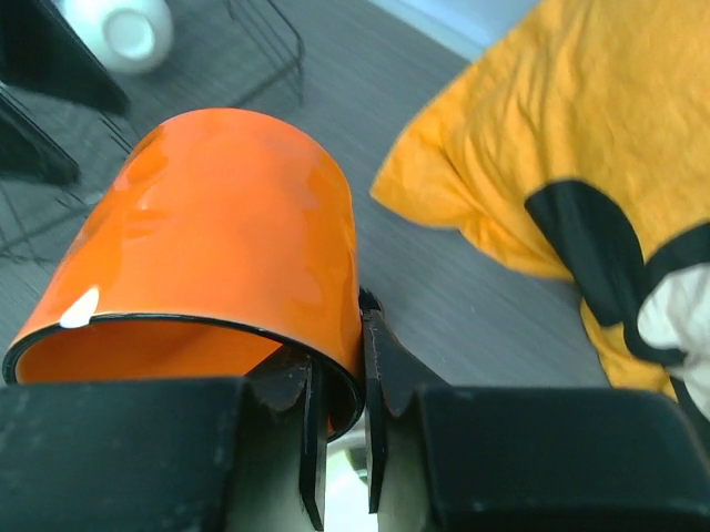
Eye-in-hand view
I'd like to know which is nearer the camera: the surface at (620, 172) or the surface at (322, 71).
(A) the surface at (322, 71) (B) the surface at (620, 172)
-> (B)
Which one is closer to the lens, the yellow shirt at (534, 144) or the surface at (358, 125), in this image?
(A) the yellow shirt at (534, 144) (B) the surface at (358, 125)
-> (A)
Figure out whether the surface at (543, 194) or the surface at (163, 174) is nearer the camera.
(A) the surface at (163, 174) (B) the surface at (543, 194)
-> (A)
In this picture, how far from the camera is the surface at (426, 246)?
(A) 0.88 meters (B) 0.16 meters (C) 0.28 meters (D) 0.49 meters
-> (D)
